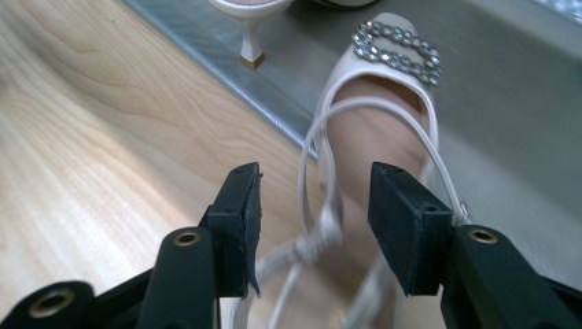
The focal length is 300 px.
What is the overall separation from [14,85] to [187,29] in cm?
14.5

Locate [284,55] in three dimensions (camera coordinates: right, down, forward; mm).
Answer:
(-5, -90, 246)

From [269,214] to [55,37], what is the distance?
0.247 meters

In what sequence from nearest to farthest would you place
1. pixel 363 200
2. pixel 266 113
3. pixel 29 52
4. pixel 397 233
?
pixel 397 233, pixel 363 200, pixel 266 113, pixel 29 52

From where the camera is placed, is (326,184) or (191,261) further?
(326,184)

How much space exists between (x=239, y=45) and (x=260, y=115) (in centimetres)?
6.9

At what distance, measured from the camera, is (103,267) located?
187 millimetres

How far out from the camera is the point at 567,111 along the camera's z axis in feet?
0.734

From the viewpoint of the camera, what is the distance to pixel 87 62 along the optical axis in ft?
0.813

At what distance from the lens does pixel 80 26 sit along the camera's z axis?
263 mm

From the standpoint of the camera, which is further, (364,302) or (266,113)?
(266,113)

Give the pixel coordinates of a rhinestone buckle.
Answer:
(400, 45)

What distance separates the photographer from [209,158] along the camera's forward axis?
0.214m

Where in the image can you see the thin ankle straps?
(323, 226)

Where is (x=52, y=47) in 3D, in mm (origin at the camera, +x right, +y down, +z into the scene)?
(-204, -101, 254)

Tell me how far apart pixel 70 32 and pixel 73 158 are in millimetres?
126

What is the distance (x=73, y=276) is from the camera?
185mm

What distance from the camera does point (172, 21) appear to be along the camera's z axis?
0.258m

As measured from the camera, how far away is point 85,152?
0.217m
